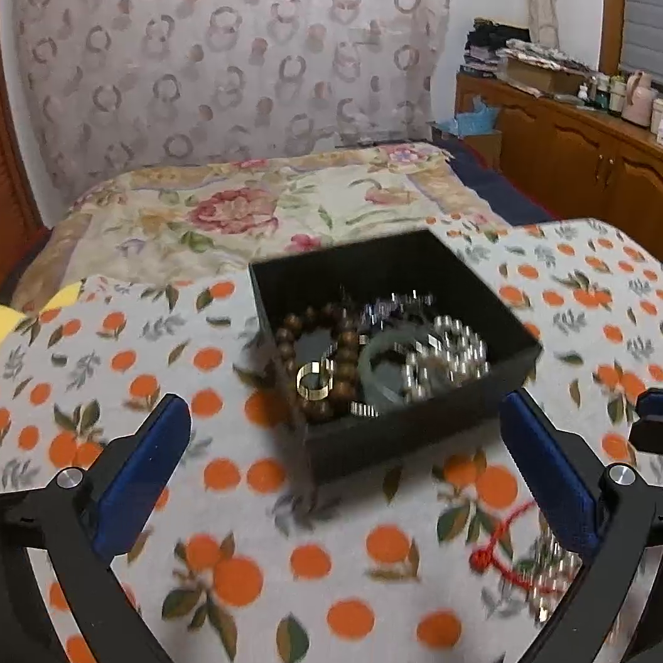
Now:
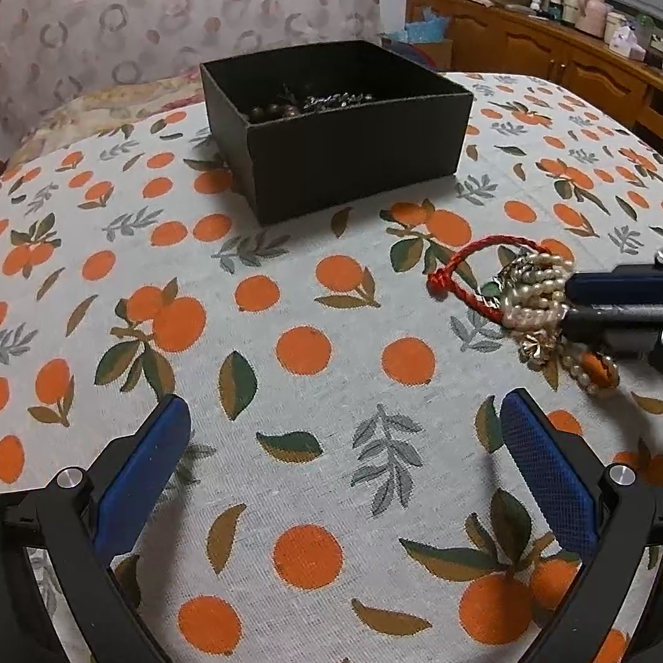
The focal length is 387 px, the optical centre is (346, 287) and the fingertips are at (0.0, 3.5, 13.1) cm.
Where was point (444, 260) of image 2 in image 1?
[488, 529]
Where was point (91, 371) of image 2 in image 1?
[157, 604]
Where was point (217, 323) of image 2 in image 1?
[274, 585]
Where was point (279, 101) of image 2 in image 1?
[334, 304]
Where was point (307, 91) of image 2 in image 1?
[364, 287]
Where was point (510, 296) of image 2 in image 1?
[541, 574]
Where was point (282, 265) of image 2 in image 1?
[334, 533]
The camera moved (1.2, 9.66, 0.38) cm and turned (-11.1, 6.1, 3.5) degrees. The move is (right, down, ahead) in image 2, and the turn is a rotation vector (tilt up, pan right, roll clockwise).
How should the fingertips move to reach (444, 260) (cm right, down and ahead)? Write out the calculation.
Match in image 1: (488, 529)
Lens distortion: too large to triangulate
Depth ≈ 18.0 cm
Right of the camera = (x − centre x) × depth ÷ focal length = (444 − 346) × 18.0 ÷ 387 = 4.6 cm
Down from the camera = (y − centre y) × depth ÷ focal length = (260 − 287) × 18.0 ÷ 387 = -1.3 cm
Offset = (right, down, depth) − fingertips = (4.6, -1.3, 18.0) − (0.0, 3.5, 13.1) = (4.6, -4.8, 4.9) cm
Between the fingers? no
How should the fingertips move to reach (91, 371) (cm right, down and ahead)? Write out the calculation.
Match in image 1: (157, 604)
Lens distortion: too large to triangulate
Depth ≈ 13.3 cm
Right of the camera ≈ -10.6 cm
Down from the camera ≈ 3.5 cm
Offset = (right, down, depth) − fingertips = (-10.6, 3.5, 13.3) − (0.0, 3.5, 13.1) = (-10.6, 0.0, 0.2) cm
Between the fingers? no
